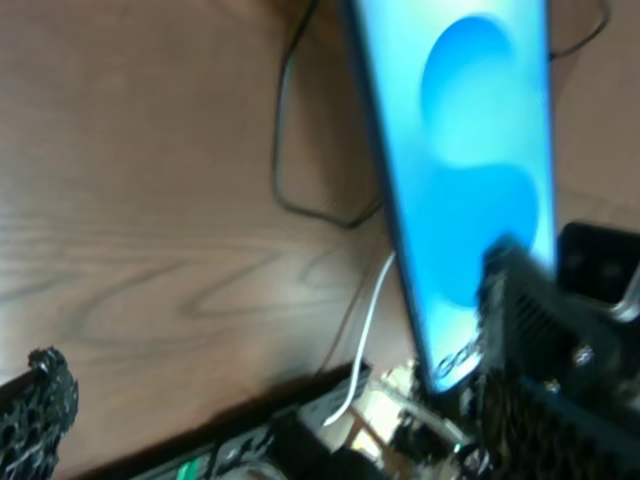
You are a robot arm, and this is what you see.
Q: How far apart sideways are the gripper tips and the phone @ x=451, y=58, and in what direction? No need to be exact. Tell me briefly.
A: Looks like 5cm to the right.
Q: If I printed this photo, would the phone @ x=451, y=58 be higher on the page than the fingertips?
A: Yes.
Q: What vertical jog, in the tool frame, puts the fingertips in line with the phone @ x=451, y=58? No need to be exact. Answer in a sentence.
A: You'd move 7cm up.
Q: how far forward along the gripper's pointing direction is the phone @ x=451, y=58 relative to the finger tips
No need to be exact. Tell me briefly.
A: 6cm forward.
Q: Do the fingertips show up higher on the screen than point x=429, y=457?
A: Yes.
